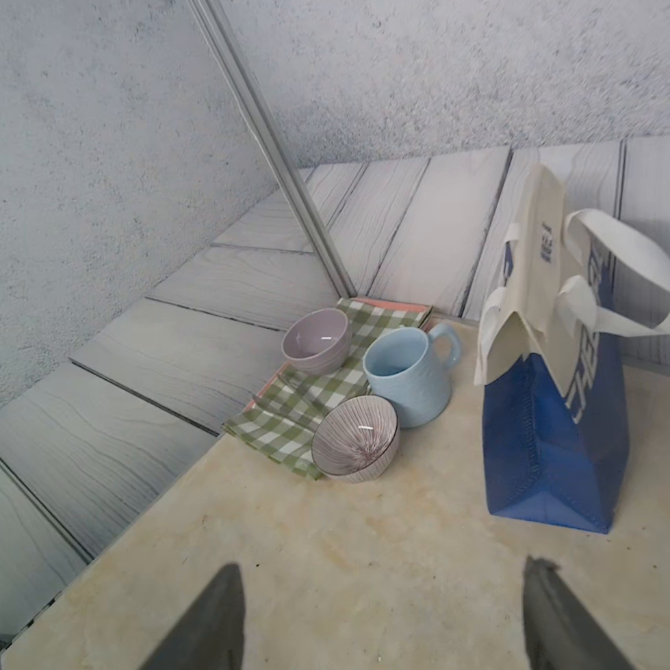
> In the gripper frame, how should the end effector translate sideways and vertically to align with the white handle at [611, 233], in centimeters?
Go 17.7cm to the right and 2.6cm down.
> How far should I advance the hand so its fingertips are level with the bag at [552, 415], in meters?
Approx. 0.242m.
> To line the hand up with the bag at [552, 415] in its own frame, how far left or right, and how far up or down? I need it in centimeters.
Move 13.4cm to the right and 15.5cm down.
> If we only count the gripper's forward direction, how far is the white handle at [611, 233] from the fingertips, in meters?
Approx. 0.293m.
